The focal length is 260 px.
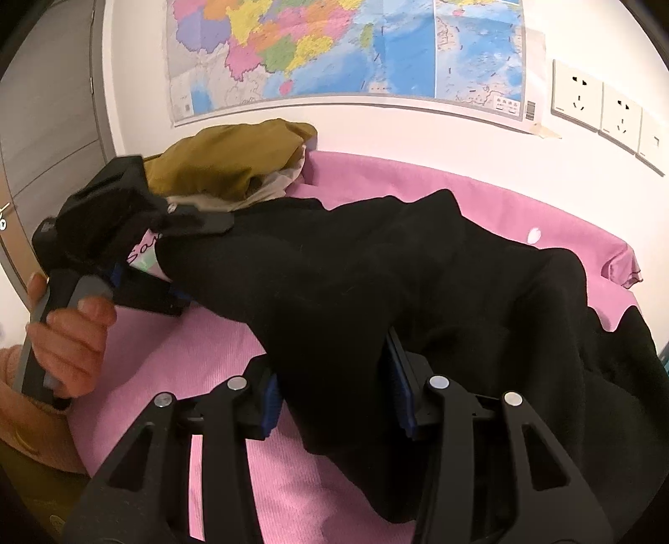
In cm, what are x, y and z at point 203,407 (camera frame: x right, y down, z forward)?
(-4.0, 4.1, 6.3)

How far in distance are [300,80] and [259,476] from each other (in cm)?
55.1

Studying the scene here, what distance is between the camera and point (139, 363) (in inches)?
6.68

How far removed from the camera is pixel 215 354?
182 mm

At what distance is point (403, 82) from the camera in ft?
1.017

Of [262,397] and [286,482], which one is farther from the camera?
[286,482]

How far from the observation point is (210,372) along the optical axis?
169 mm

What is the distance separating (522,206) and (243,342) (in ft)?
1.331

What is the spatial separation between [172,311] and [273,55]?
0.494m

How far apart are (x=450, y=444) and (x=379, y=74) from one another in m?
0.447

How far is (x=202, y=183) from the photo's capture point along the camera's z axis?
28.5 cm

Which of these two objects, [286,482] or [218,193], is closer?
[286,482]

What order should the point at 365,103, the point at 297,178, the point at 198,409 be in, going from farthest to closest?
the point at 297,178, the point at 365,103, the point at 198,409

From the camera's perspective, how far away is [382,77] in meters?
0.319

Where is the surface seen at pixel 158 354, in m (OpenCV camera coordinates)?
(-0.157, 0.073, 0.179)

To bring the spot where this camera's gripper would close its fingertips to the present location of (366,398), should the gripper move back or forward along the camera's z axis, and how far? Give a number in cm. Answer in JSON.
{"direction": "back", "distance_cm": 4.0}

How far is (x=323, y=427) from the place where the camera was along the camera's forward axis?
91 millimetres

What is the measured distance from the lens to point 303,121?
0.438 meters

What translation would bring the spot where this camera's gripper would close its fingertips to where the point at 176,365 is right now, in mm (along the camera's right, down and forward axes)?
(-133, 41, 43)

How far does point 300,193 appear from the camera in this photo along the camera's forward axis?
1.334 feet

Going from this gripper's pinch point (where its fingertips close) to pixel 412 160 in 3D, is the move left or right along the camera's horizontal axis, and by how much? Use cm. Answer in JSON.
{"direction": "right", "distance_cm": 12.3}

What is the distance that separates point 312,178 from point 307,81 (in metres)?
0.197

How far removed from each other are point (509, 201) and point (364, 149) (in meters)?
0.257

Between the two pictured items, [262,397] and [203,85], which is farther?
[203,85]

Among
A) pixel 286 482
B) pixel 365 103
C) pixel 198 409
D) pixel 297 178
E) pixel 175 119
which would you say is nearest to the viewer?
pixel 198 409

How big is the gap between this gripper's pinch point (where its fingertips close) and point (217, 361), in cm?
11.0

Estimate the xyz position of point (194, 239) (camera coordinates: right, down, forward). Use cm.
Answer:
(-9.5, -2.1, 15.2)
